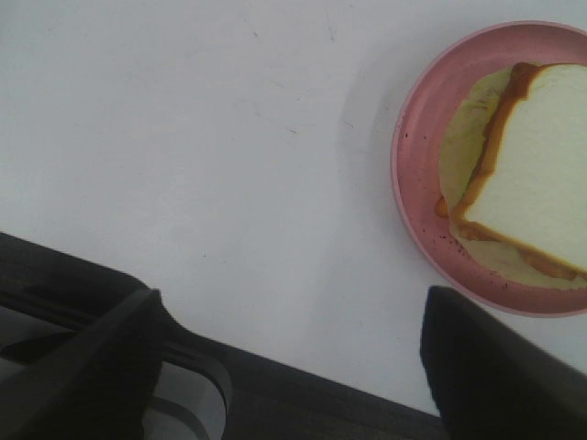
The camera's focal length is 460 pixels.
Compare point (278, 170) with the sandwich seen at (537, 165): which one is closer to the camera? sandwich seen at (537, 165)
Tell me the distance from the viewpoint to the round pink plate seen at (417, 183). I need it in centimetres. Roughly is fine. 34
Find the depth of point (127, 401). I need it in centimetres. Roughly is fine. 10
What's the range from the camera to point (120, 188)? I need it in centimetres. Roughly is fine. 34
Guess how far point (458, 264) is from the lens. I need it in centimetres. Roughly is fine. 34
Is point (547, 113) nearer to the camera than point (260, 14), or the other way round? point (547, 113)
